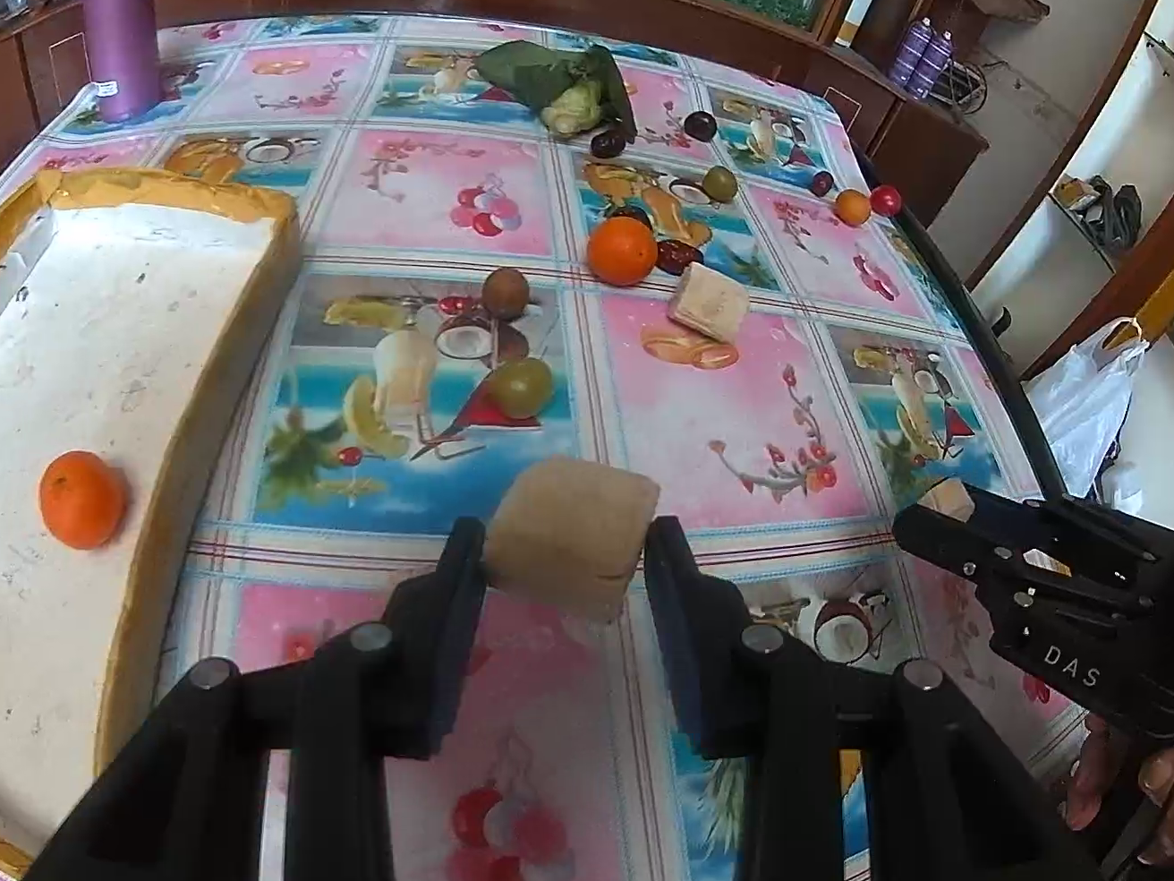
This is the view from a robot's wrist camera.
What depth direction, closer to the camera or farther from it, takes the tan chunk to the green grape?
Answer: farther
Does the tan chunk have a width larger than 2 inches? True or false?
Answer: false
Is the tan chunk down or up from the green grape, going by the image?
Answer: down
